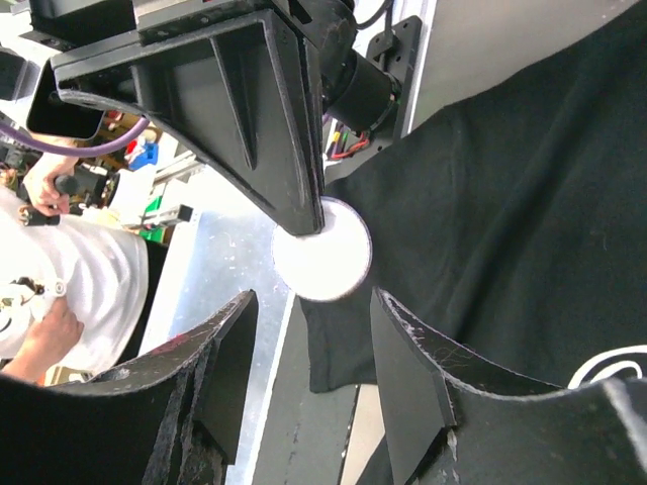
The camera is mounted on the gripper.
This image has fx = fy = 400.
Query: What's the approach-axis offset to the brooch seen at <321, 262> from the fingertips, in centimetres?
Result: 1.8 centimetres
